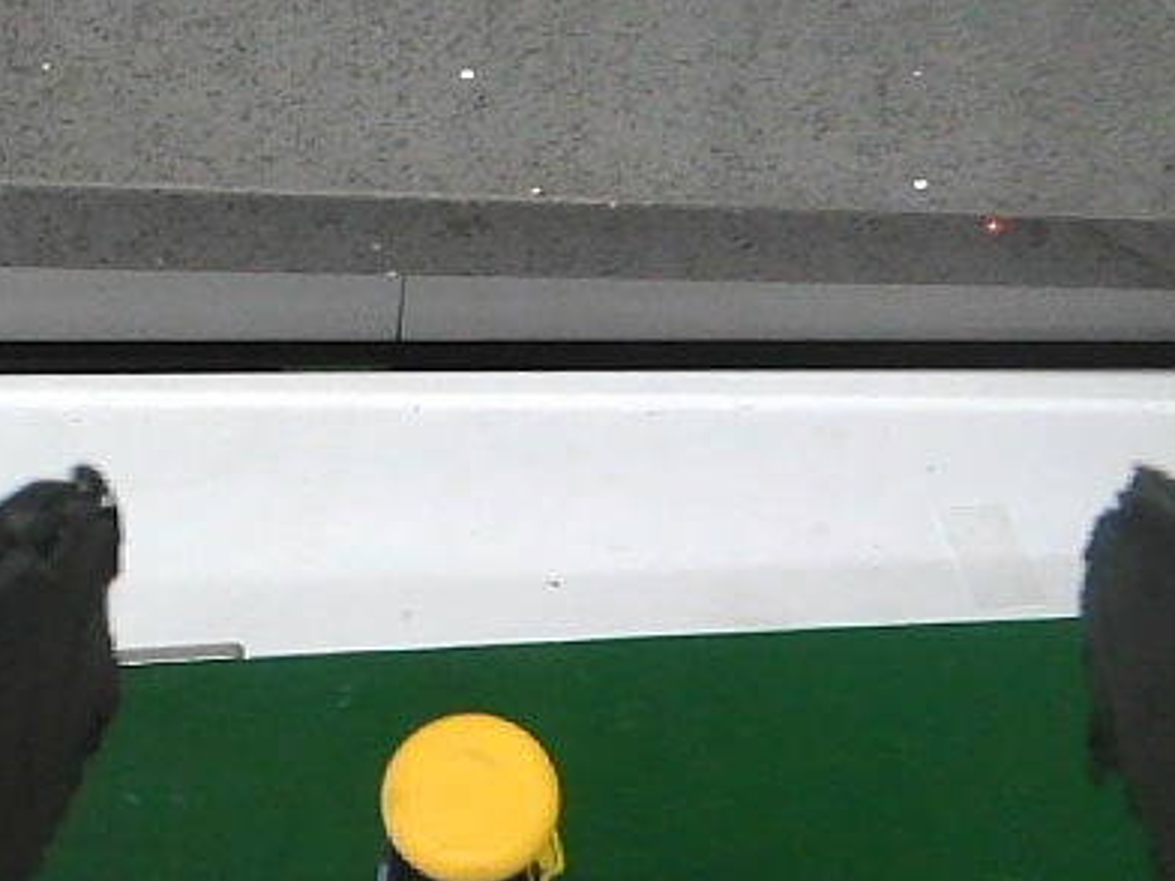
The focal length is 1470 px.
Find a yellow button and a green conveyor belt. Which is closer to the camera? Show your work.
Yellow button: pixel (472, 786), depth ≈ 31.6 cm
Green conveyor belt: pixel (825, 822), depth ≈ 40.2 cm
Comparison: 31.6 < 40.2
Answer: yellow button
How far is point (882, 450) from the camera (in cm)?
60.2
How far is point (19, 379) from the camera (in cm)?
56.6
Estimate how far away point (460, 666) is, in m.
0.419
